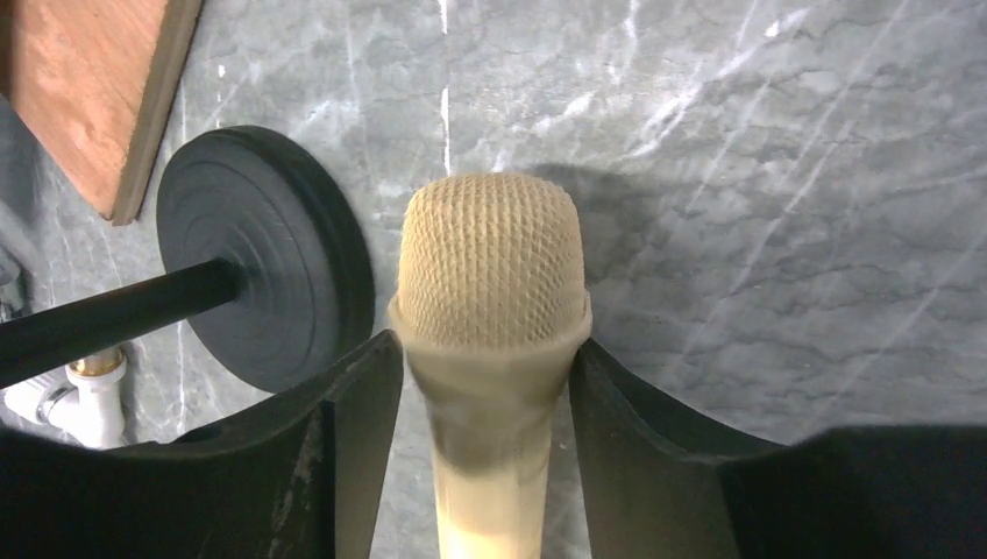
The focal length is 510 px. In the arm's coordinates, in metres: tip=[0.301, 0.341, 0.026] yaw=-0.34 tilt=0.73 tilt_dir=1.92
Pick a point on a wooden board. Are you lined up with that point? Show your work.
Wooden board: at (93, 57)
Going straight down, the gripper lands at: (483, 340)
Offset right in the image ≈ -0.181 m
Offset up in the image ≈ 0.085 m
Image right, in the arm's axes = (cos(yaw), sin(yaw)) = (cos(-0.34), sin(-0.34)) = (0.943, -0.333)
Image up, in the arm's axes = (-sin(yaw), cos(yaw)) = (0.333, 0.943)
Move = offset right * image right + offset up * image up = -0.181 * (0.943, -0.333) + 0.085 * (0.333, 0.943) = (-0.142, 0.140) m
Goal = tip + move = (0.301, 0.341) + (-0.142, 0.140) = (0.159, 0.481) m
Length of the move = sqrt((-0.142)^2 + 0.140^2) = 0.199 m
Lined up (within 0.02 m)? 0.199 >= 0.02, so no
